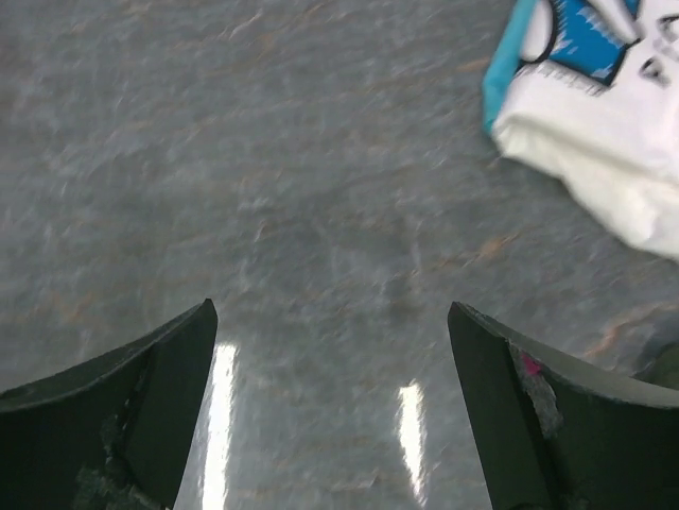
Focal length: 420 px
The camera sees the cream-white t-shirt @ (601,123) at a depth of 29.4 cm.
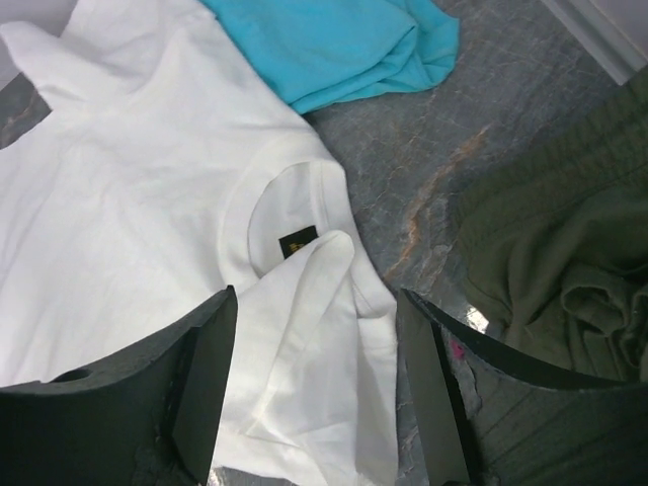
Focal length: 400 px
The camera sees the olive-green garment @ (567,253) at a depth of 21.8 cm.
